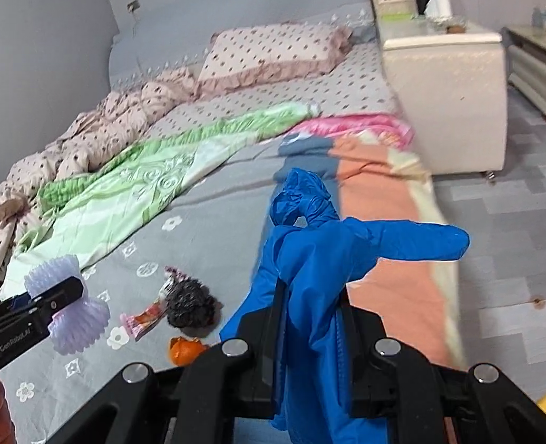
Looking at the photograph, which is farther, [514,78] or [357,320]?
[514,78]

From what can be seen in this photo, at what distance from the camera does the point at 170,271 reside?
0.489 m

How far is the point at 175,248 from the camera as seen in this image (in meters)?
0.586

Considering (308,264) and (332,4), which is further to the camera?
(332,4)

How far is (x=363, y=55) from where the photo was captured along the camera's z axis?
4.404 feet

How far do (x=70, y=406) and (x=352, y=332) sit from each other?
49.9 cm

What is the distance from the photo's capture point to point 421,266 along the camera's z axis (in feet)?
1.208

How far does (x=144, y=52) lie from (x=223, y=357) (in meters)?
2.482

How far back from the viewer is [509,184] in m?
1.066

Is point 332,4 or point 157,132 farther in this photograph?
point 332,4

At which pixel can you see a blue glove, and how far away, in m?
(324, 282), 0.103 m

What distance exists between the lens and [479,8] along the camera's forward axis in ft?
4.836

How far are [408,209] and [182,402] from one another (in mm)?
445

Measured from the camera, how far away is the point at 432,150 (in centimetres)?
112.5

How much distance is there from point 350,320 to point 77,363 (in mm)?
532

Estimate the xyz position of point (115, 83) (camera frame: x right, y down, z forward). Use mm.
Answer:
(-1272, -1051, 2164)

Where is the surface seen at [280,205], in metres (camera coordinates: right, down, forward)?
(0.003, -0.007, 0.144)

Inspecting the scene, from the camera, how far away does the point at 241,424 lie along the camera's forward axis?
28.8 centimetres
